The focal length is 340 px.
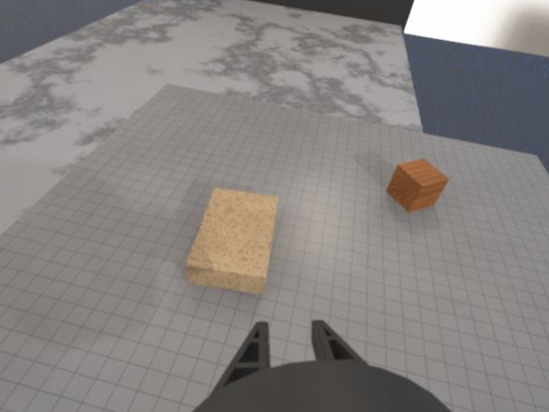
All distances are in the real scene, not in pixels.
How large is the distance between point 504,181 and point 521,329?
0.172 meters

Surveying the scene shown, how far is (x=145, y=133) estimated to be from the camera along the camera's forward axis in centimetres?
33.5

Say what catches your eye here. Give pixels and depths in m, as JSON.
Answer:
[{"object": "cube", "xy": [416, 184], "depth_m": 0.274}, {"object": "box", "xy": [234, 242], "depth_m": 0.219}]

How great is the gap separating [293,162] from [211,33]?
0.370 metres

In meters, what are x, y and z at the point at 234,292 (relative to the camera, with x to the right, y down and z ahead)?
(-0.026, 0.055, 0.215)

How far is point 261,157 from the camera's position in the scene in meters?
0.326

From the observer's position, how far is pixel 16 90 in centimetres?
37.1

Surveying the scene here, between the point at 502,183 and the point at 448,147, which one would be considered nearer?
the point at 502,183

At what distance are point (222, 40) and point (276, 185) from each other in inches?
14.50

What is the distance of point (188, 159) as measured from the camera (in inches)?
12.24

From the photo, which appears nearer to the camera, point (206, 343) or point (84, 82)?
point (206, 343)

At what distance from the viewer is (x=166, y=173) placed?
0.294 meters

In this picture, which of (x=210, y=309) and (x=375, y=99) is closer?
(x=210, y=309)

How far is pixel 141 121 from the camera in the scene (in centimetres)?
34.9

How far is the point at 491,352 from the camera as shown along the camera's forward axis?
0.205 meters

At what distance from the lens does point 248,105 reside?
1.306 ft

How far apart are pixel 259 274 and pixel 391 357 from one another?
8.9 cm

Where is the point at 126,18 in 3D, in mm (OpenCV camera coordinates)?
(-254, -321, 585)
